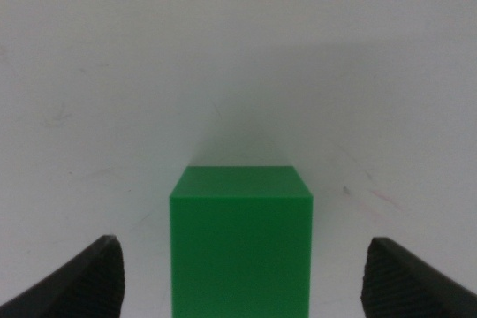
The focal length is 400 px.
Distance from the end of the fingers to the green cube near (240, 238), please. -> 24 millimeters
